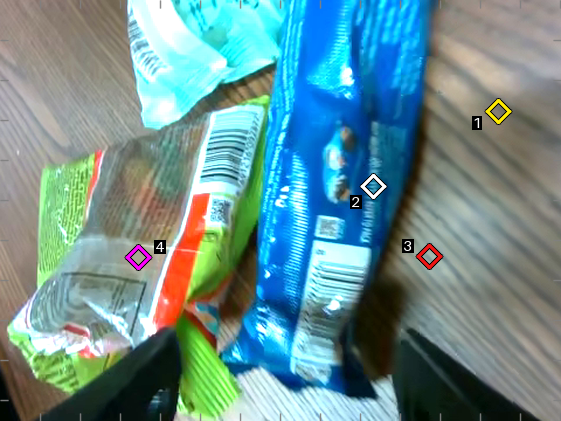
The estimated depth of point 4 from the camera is 131 mm.
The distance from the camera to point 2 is 107 mm.
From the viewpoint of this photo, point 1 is 117 mm away.
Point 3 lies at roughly 130 mm from the camera.
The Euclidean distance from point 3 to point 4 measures 100 mm.
